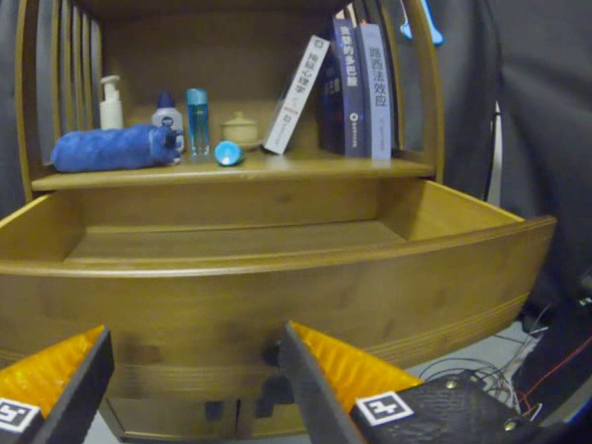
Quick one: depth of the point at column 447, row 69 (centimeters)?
That's 81 cm.
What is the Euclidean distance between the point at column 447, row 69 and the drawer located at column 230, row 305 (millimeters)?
They're about 992 mm apart.
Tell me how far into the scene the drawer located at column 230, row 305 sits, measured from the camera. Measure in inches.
6 in.
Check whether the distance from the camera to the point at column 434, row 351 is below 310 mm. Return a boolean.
True
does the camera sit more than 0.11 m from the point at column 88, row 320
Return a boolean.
True
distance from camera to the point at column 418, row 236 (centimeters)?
45 cm, roughly.
